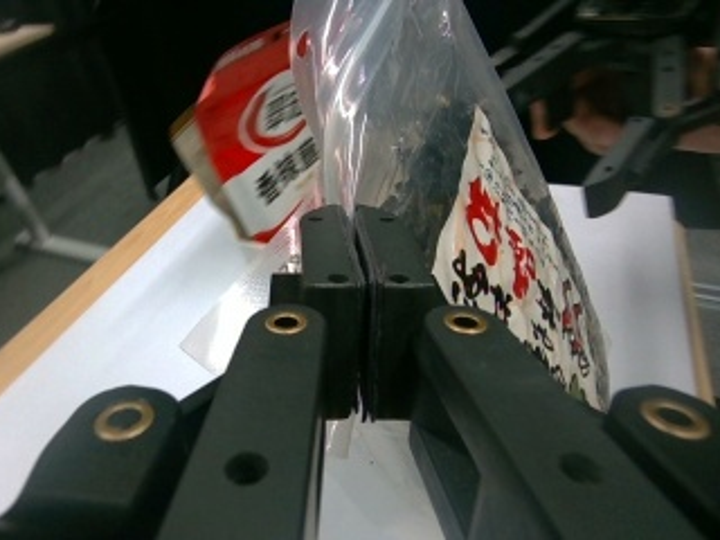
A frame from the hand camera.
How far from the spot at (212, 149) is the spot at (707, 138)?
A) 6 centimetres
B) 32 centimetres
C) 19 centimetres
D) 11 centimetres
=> B) 32 centimetres
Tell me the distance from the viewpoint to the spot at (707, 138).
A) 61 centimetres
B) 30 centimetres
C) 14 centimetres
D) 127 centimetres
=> B) 30 centimetres
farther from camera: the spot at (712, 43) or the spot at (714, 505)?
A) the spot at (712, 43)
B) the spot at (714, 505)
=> A) the spot at (712, 43)
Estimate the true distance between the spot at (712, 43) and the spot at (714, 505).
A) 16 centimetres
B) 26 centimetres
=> B) 26 centimetres
